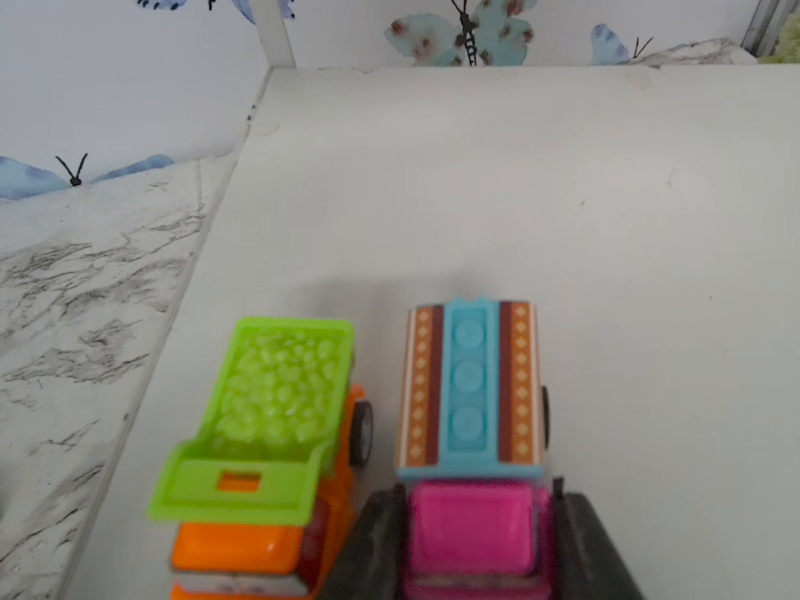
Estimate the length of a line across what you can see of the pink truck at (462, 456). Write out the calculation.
Real span: about 2.4 cm
Endpoints: (397, 459), (543, 453)
Apparent span = sqrt((543 - 397)^2 + (459 - 453)^2) = 146 px
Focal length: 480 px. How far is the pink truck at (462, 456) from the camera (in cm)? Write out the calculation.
Distance from the camera = focal length * real span / apparent span = 480 * 2.4 / 146 = 7.9 cm
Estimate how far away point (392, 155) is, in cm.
17.4
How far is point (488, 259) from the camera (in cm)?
14.6
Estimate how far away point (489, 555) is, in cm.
7.3
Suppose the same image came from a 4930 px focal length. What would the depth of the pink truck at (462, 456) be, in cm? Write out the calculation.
Distance from the camera = focal length * real span / apparent span = 4930 * 2.4 / 146 = 81.0 cm
